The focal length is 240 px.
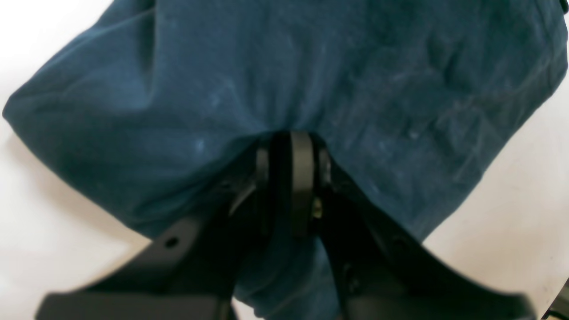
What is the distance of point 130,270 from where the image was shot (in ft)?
0.173

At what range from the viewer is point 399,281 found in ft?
0.172

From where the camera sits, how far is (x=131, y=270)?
53 millimetres

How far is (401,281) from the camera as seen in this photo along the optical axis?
5.2cm

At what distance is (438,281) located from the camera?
0.052 m

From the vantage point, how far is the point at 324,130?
11.9 cm
